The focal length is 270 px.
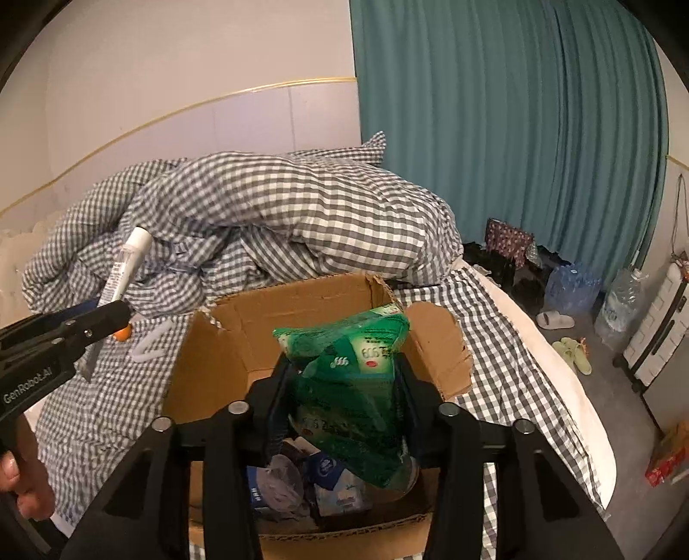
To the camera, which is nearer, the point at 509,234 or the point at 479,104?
the point at 479,104

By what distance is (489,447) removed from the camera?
0.199 ft

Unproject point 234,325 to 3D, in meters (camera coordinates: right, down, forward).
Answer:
(-0.156, 0.051, 0.352)

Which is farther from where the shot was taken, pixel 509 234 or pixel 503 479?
pixel 509 234

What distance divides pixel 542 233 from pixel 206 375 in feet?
7.832

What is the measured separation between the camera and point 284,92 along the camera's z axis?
100.6 cm

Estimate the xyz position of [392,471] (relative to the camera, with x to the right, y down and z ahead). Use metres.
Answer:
(0.019, 0.073, 0.088)

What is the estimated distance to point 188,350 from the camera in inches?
10.59

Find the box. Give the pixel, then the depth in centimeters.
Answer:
[241, 332], 36.0 centimeters

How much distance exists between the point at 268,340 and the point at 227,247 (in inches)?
10.24

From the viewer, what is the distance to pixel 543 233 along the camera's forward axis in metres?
1.732

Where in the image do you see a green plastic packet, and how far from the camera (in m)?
(353, 379), 0.091 m

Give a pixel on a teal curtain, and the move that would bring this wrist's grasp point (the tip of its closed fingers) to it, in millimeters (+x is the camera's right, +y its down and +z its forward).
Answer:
(517, 129), offset (1161, -1108, 1142)

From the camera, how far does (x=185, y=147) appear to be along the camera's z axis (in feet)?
3.465

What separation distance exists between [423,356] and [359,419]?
0.144 meters

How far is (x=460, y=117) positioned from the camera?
123.3cm

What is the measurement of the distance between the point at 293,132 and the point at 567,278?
1.723m

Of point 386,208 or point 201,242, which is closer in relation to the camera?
point 386,208

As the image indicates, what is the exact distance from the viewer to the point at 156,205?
41.7 cm

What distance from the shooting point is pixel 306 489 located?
209 mm
